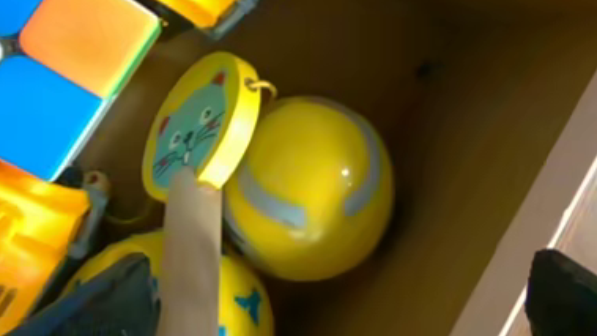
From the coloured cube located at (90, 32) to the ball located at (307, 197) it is 7.0 centimetres.
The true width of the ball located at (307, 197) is 4.6 centimetres.
